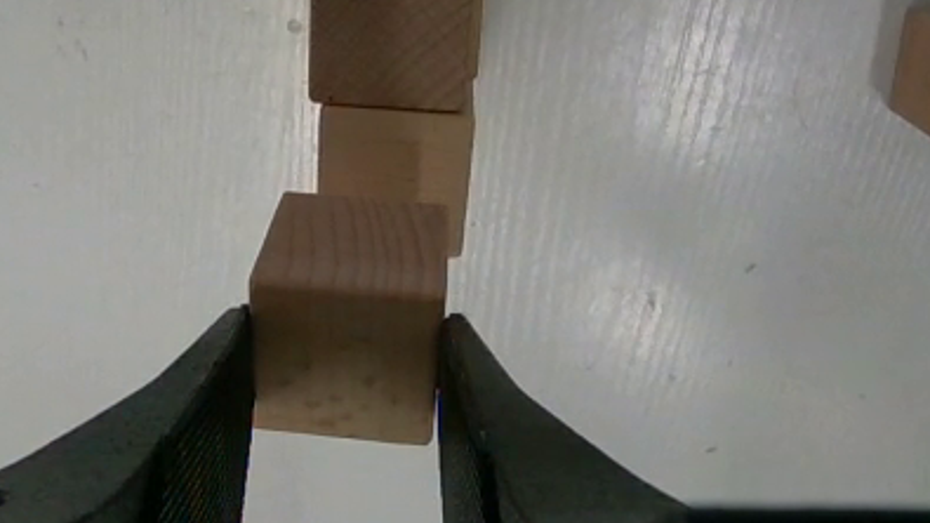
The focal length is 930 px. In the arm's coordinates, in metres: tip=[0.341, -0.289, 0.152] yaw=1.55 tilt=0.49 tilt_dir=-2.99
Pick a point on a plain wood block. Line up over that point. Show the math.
Plain wood block: pixel (377, 151)
Where the gripper would land: (346, 325)
Offset right in the picture ≈ 0.001 m
Offset up in the picture ≈ 0.016 m
Picture right, in the arm's axes = (cos(yaw), sin(yaw)) = (cos(1.55), sin(1.55)) = (0.021, 1.000)
Picture up, in the arm's axes = (-sin(yaw), cos(yaw)) = (-1.000, 0.021)
Move = offset right × picture right + offset up × picture up = 0.001 × (0.021, 1.000) + 0.016 × (-1.000, 0.021) = (-0.016, 0.001) m
Goal = tip + move = (0.341, -0.289) + (-0.016, 0.001) = (0.325, -0.288) m
Length of the move = √((-0.016)² + 0.001²) = 0.016 m
Lined up before moving (within 0.02 m)? 0.016 < 0.02, so yes
